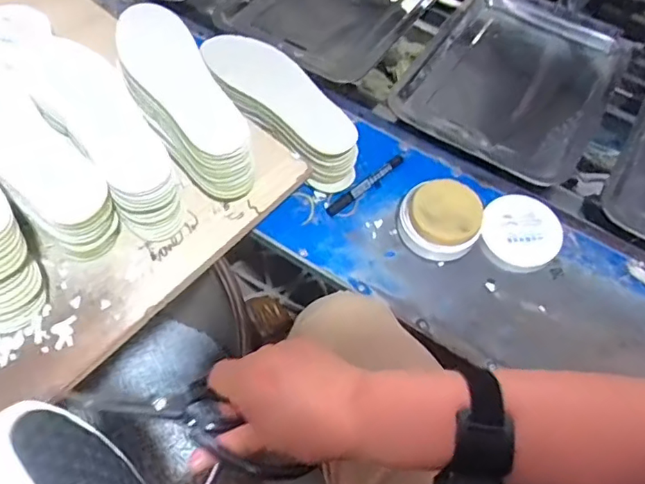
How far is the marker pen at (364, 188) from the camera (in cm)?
75.1
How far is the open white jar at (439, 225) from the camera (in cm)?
71.3
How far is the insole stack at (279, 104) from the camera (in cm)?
77.2
